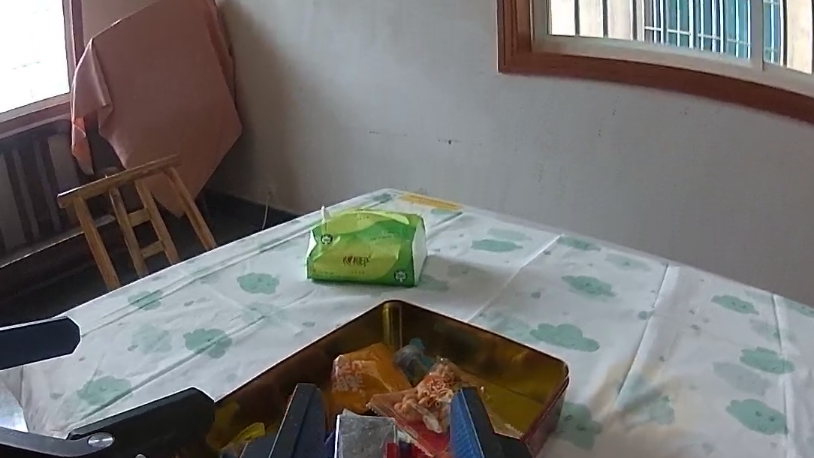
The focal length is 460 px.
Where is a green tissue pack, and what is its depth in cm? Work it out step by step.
Position in the image: (354, 245)
Edge pixels: (364, 283), (369, 209)
Span in the image = sqrt((369 - 364)^2 + (283 - 209)^2) = 74 px
Physical span ≈ 8.9 cm
Distance = focal length * physical span / span in the image = 460 * 8.9 / 74 = 55.3 cm
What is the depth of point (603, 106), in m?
1.118
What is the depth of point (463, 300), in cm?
50.6
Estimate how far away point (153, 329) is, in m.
0.478
